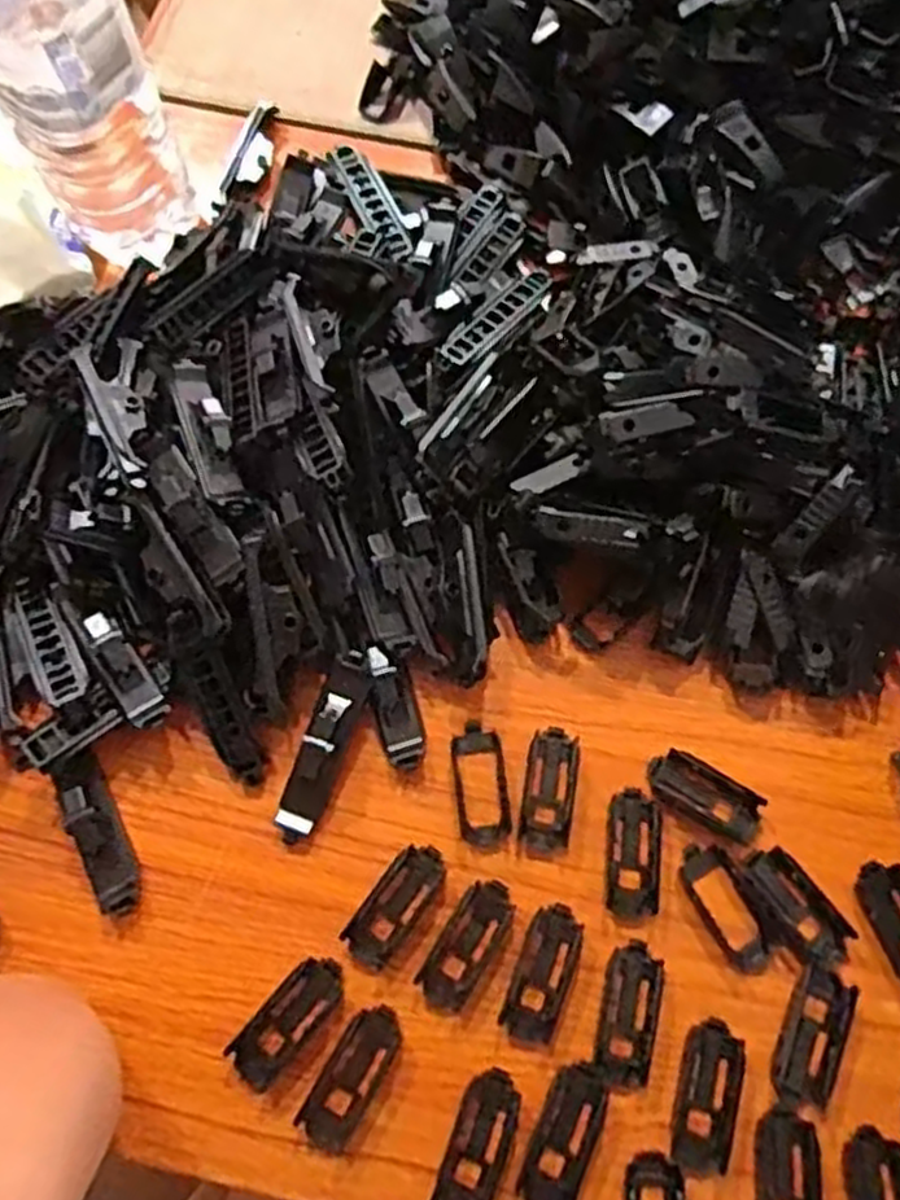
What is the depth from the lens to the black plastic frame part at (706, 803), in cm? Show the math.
Opposite edges: (648, 766), (759, 832)
Actual span across the line of sight ~ 5.5 cm
Span in the image = sqrt((759 - 648)**2 + (832 - 766)**2) = 129 px
Focal length ~ 900 px
Depth = focal length * actual span / span in the image = 900 * 5.5 / 129 = 38.4 cm
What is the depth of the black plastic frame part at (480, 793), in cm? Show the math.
Opposite edges: (471, 721), (488, 850)
Actual span across the line of sight ~ 5.6 cm
Span in the image = sqrt((488 - 471)**2 + (850 - 721)**2) = 130 px
Depth = focal length * actual span / span in the image = 900 * 5.6 / 130 = 38.8 cm
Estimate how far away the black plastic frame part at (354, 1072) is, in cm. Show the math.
Opposite edges: (388, 1007), (313, 1148)
Actual span across the line of sight ~ 6.1 cm
Span in the image = sqrt((388 - 313)**2 + (1148 - 1007)**2) = 160 px
Depth = focal length * actual span / span in the image = 900 * 6.1 / 160 = 34.3 cm
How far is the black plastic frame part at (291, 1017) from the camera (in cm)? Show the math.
Opposite edges: (338, 964), (239, 1080)
Actual span across the line of sight ~ 6.0 cm
Span in the image = sqrt((338 - 239)**2 + (1080 - 964)**2) = 153 px
Depth = focal length * actual span / span in the image = 900 * 6.0 / 153 = 35.3 cm
